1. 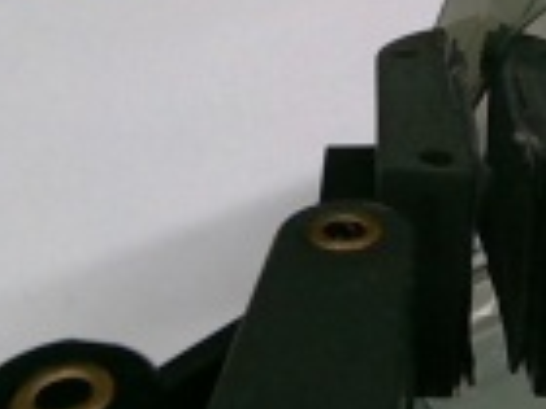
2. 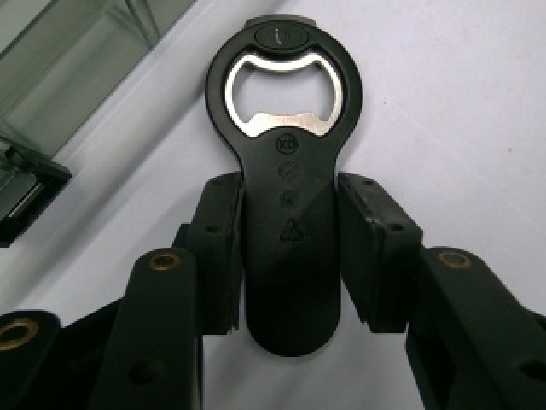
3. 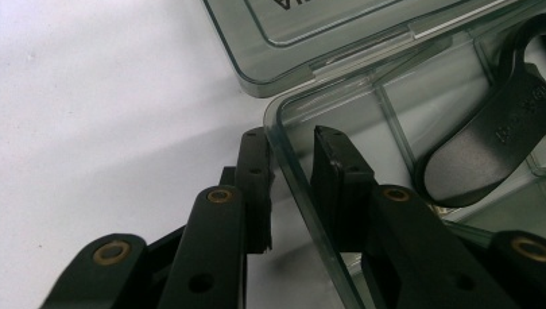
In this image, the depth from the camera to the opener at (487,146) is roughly 10.5 cm.
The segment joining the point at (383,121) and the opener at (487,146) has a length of 3.7 cm.
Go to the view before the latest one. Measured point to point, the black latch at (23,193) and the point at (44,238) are 2.2 cm apart.
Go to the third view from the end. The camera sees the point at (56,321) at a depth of 24.8 cm.
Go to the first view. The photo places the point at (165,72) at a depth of 29.3 cm.
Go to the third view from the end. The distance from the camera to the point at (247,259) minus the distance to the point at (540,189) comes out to 17.7 cm.
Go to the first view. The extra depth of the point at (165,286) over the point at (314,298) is 18.5 cm.
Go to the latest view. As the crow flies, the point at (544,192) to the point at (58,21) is 20.0 cm.
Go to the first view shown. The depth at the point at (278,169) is 27.0 cm.
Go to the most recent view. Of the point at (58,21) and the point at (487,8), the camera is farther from the point at (58,21).
